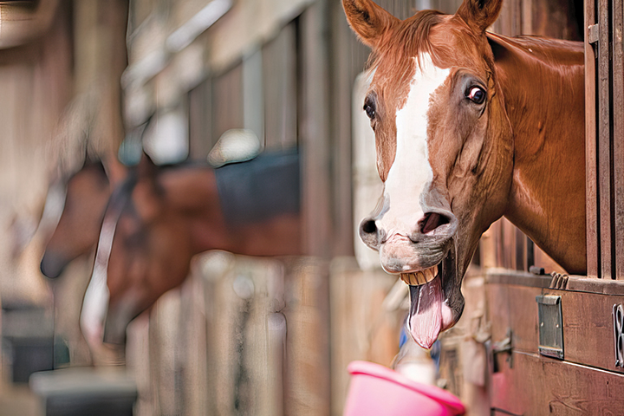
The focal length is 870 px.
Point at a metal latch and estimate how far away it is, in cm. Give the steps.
Pixel: (619, 334)
Endpoints: (618, 303), (620, 367)
Span in pixels = sqrt((620 - 618)^2 + (367 - 303)^2) = 64 px
Real span: about 15.0 cm
Depth = focal length * real span / span in pixels = 870 * 15.0 / 64 = 203.9 cm
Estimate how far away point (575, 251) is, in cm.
220.1
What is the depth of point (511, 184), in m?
2.137
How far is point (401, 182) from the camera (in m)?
1.966
